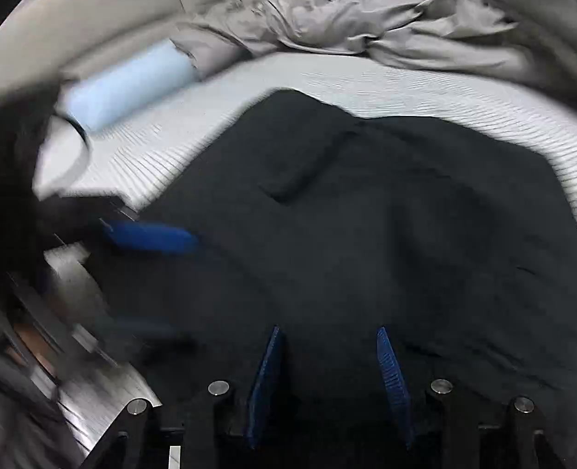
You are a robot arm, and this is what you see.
straight-line distance the surface at (106, 107) to the surface at (516, 251)	32.2 inches.
the surface at (412, 336) depth value	4.5 inches.
measured depth of the surface at (224, 63)	26.0 inches.
